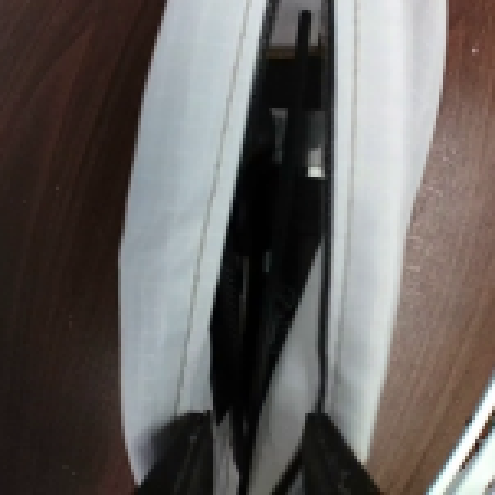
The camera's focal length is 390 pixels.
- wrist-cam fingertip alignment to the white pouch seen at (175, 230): 2 cm left, 6 cm up.
